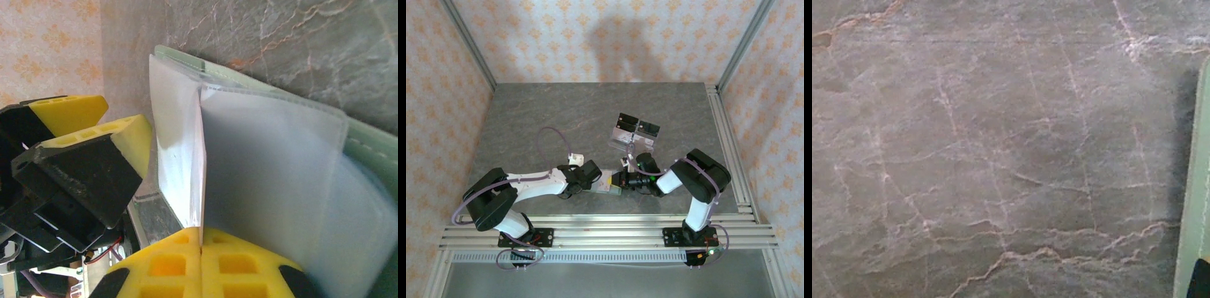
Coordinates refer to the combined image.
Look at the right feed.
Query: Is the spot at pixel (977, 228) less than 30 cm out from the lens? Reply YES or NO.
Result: YES
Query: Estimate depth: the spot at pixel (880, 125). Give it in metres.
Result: approx. 0.123 m
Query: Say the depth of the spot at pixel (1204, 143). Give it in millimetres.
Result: approx. 114 mm
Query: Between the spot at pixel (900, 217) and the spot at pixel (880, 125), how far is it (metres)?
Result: approx. 0.026 m
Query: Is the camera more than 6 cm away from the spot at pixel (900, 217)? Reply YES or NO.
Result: YES
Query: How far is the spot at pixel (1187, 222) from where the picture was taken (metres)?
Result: approx. 0.115 m
